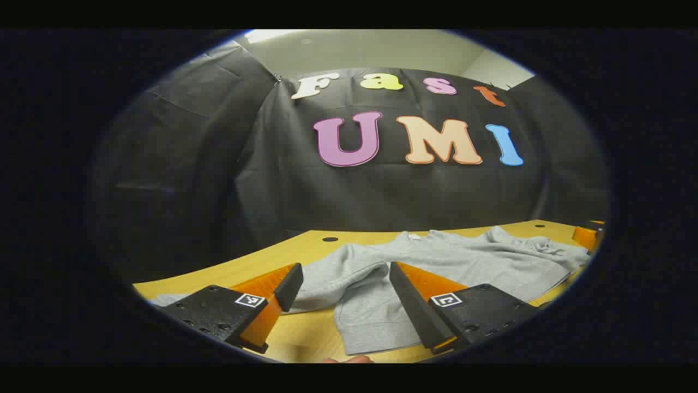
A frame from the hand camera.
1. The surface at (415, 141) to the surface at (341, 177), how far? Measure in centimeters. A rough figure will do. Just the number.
38
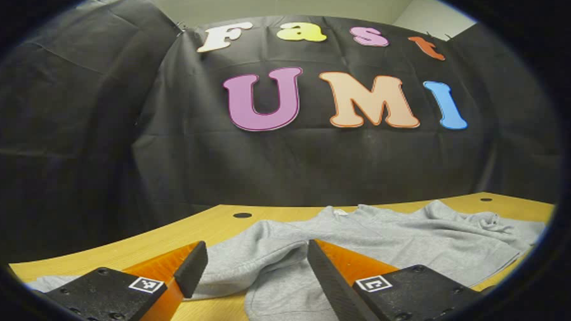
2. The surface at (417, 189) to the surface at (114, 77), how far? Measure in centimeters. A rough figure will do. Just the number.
137
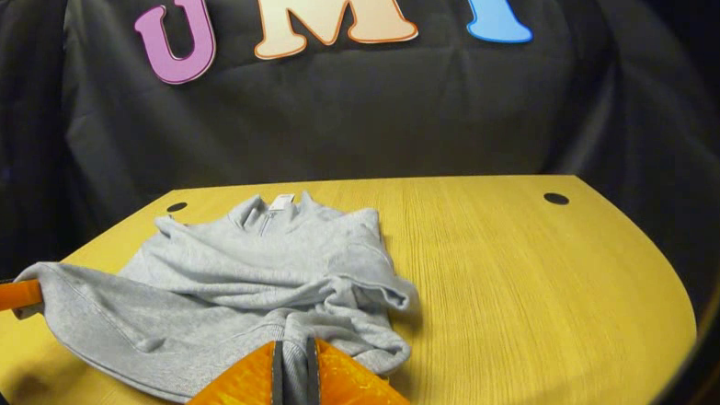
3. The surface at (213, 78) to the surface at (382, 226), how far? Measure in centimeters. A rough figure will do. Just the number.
57
